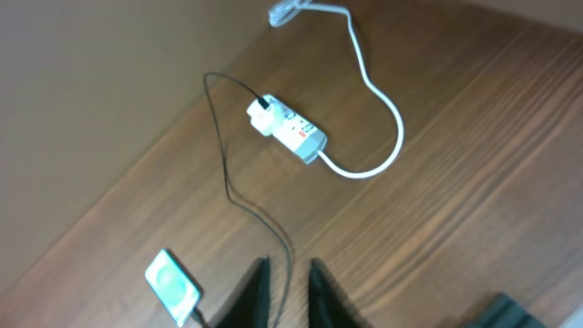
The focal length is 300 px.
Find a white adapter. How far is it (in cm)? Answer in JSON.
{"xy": [276, 121], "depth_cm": 59.1}
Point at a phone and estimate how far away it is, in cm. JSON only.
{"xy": [170, 281], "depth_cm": 57.7}
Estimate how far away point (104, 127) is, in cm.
69.1
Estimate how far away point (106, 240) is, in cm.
71.1
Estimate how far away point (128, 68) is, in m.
0.649
